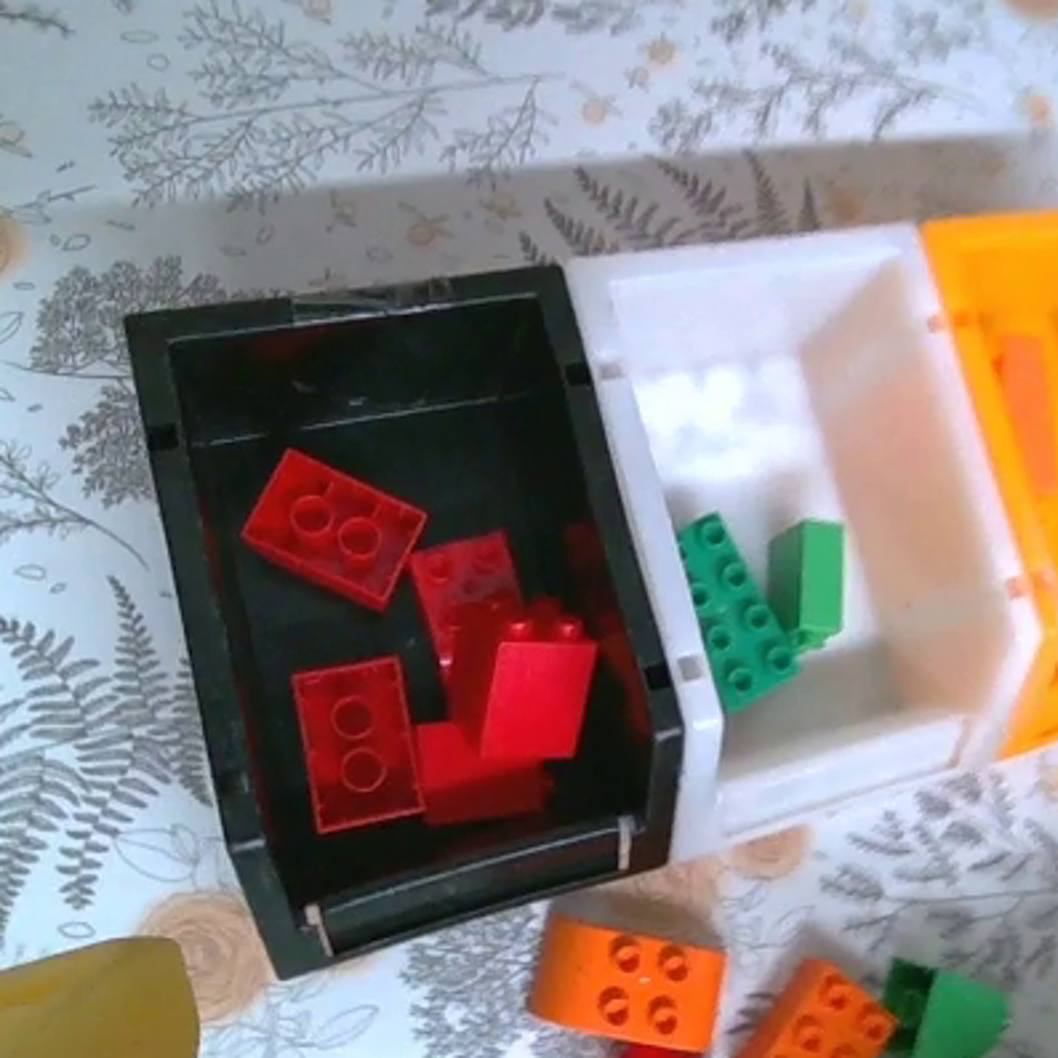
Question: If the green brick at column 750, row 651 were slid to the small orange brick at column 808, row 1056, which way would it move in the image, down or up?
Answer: down

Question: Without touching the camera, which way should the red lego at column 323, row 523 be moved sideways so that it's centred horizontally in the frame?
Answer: right

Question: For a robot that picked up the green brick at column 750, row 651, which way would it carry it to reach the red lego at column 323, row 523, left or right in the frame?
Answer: left

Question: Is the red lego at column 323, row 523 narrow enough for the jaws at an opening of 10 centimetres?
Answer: yes

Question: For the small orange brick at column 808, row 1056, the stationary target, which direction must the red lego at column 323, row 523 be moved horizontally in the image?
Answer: right

